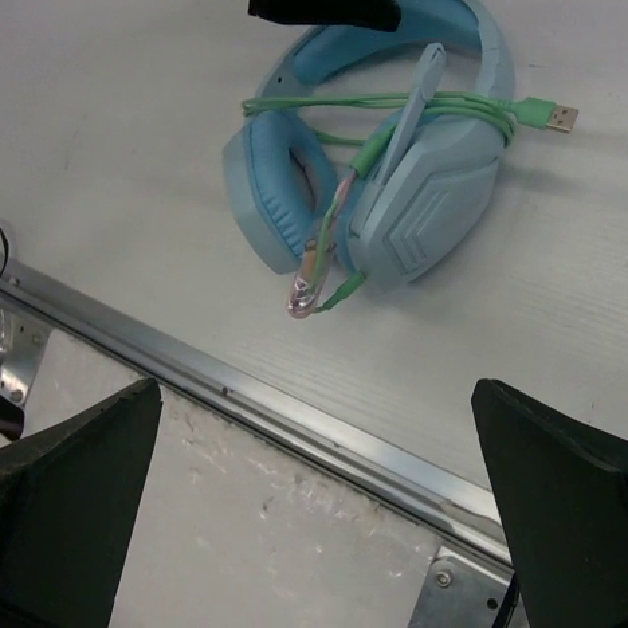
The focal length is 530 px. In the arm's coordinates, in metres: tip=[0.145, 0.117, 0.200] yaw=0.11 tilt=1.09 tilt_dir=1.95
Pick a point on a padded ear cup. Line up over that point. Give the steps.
Padded ear cup: pixel (281, 144)
Spot straight below the gripper: (469, 399)
Gap right in the image ~ -0.090 m
Gap up in the image ~ 0.159 m
Image right, in the arm's axes = (cos(yaw), sin(yaw)) = (cos(0.11), sin(0.11)) = (0.994, 0.110)
Image up, in the arm's axes = (-sin(yaw), cos(yaw)) = (-0.110, 0.994)
Move = gap right * image right + gap up * image up = -0.090 * (0.994, 0.110) + 0.159 * (-0.110, 0.994) = (-0.107, 0.148) m
Goal = tip + move = (0.145, 0.117) + (-0.107, 0.148) = (0.038, 0.265) m
Distance to move = sqrt((-0.107)**2 + 0.148**2) = 0.183 m
Lined up already (within 0.02 m)? 0.183 >= 0.02, so no
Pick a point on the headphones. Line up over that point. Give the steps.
Headphones: pixel (415, 191)
Spot straight below the gripper: (469, 399)
Gap right in the image ~ -0.004 m
Gap up in the image ~ 0.109 m
Image right, in the arm's axes = (cos(yaw), sin(yaw)) = (cos(0.11), sin(0.11)) = (0.994, 0.110)
Image up, in the arm's axes = (-sin(yaw), cos(yaw)) = (-0.110, 0.994)
Move = gap right * image right + gap up * image up = -0.004 * (0.994, 0.110) + 0.109 * (-0.110, 0.994) = (-0.016, 0.108) m
Goal = tip + move = (0.145, 0.117) + (-0.016, 0.108) = (0.129, 0.225) m
Distance to move = sqrt((-0.016)**2 + 0.108**2) = 0.109 m
Lined up already (within 0.02 m)? 0.109 >= 0.02, so no
